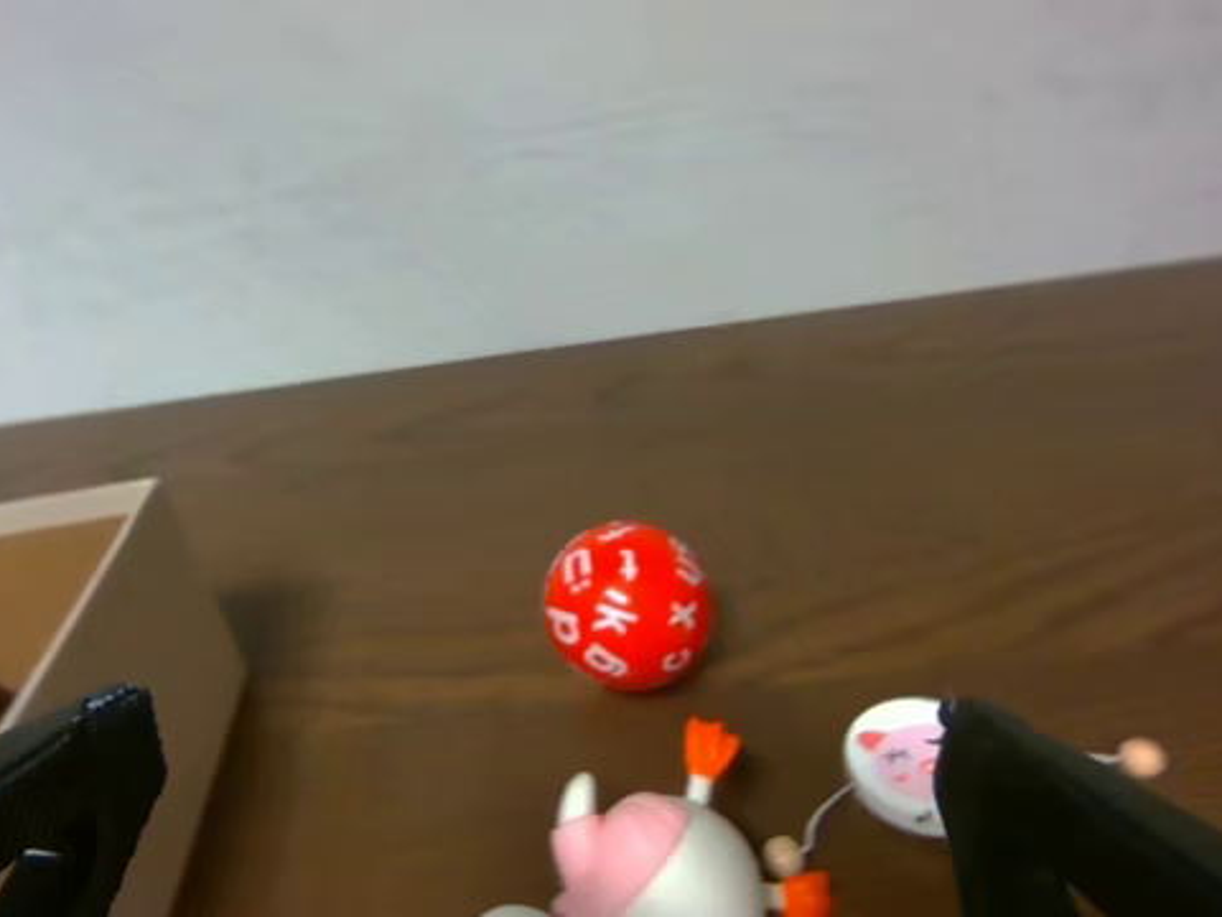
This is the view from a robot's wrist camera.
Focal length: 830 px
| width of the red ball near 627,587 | 6 centimetres. |
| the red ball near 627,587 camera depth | 28 centimetres. |
